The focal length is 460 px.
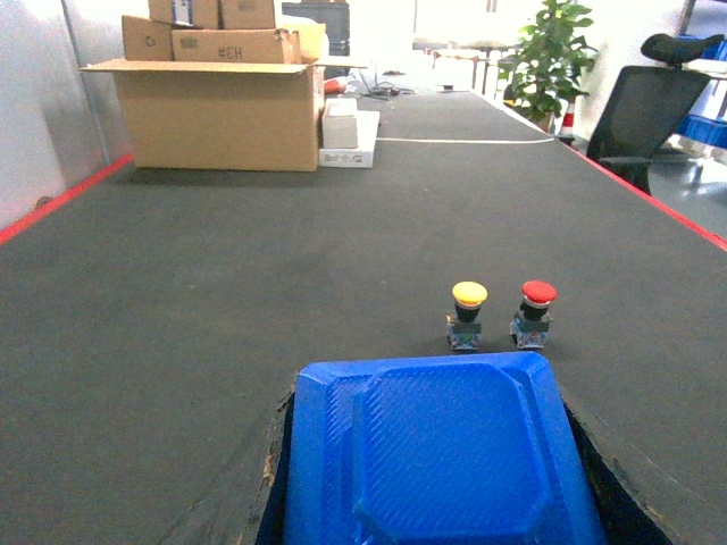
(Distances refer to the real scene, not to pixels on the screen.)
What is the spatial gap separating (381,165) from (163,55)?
0.573 metres

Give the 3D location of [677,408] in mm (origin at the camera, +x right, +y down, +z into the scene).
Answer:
(320, 130, 482)

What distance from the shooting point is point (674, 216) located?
957 millimetres

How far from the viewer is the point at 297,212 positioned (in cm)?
92.7

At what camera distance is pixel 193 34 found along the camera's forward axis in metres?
1.028

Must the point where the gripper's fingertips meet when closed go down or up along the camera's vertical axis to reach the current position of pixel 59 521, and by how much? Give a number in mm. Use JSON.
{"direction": "down", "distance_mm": 168}

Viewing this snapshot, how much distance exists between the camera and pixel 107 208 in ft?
3.051

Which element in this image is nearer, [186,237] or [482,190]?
[186,237]

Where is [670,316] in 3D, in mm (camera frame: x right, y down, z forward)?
(412, 44, 636)

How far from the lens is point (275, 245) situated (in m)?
0.796

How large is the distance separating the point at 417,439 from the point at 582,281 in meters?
0.717

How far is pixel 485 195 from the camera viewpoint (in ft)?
3.423

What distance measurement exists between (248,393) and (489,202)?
0.709 metres

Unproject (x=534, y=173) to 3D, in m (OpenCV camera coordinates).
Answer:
(0.419, -0.292, 1.198)

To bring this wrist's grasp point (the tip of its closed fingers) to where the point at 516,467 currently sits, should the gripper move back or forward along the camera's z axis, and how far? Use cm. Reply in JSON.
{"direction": "back", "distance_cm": 3.1}

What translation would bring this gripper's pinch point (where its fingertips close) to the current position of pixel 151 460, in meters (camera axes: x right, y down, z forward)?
(-0.211, 0.138, 0.319)

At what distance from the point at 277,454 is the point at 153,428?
443mm

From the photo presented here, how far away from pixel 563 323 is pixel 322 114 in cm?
86.5

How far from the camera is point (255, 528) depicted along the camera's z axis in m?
0.062

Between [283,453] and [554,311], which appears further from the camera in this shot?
[554,311]

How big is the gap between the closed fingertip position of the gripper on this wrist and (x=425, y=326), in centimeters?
49.9

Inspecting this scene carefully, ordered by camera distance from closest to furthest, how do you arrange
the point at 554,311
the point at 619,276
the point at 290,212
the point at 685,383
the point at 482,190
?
the point at 685,383, the point at 554,311, the point at 619,276, the point at 290,212, the point at 482,190

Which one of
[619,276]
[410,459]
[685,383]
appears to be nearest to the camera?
[410,459]

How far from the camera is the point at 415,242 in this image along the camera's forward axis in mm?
823

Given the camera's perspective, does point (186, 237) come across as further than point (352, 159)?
No

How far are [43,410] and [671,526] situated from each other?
1.843ft

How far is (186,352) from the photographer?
1.800 ft
